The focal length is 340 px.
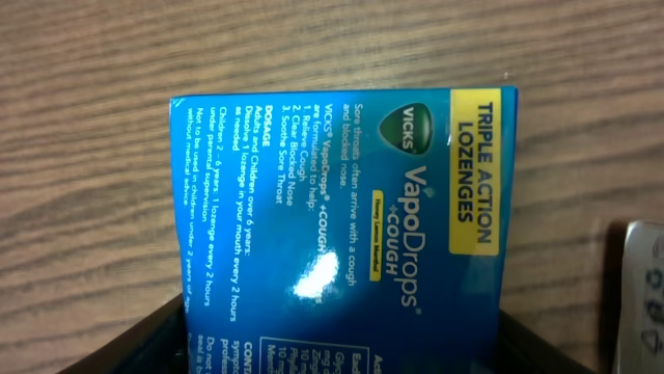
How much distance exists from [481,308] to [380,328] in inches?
0.80

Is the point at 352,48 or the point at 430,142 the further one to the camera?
the point at 352,48

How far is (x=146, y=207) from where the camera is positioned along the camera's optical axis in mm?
116

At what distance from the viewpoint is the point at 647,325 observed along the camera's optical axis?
8.0cm

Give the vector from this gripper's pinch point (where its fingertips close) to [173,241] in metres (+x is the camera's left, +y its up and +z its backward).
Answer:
(0.053, 0.016, -0.020)

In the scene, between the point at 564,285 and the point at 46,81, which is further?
the point at 46,81

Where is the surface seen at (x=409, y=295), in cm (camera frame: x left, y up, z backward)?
(-1.6, -2.2, -6.7)

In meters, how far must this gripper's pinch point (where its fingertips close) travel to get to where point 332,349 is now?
0.026

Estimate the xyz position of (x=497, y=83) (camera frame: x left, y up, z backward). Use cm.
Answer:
(-5.0, 3.0, -9.9)

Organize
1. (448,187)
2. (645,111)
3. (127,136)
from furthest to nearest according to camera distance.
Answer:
(127,136) > (645,111) > (448,187)

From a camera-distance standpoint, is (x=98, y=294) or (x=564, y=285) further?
(x=98, y=294)

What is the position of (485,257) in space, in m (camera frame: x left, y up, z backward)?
(-0.031, -0.014, -0.066)

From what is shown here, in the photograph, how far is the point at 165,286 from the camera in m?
0.116

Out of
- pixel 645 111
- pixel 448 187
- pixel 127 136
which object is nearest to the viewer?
pixel 448 187

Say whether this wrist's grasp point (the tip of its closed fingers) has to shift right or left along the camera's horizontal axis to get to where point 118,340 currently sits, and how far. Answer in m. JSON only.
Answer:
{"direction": "left", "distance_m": 0.041}

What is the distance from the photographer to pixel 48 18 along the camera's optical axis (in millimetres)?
119

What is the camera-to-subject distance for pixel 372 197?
0.069 metres

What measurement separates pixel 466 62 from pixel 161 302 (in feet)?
0.416

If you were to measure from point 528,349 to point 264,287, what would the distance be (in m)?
0.052

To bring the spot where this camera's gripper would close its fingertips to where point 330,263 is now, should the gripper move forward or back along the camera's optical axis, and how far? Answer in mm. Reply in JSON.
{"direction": "back", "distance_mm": 25}

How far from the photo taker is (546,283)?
9.9cm

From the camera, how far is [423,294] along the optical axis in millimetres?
67

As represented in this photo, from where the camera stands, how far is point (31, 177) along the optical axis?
122 mm

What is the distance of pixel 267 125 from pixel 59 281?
4.27 inches

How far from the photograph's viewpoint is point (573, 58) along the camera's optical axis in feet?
0.316
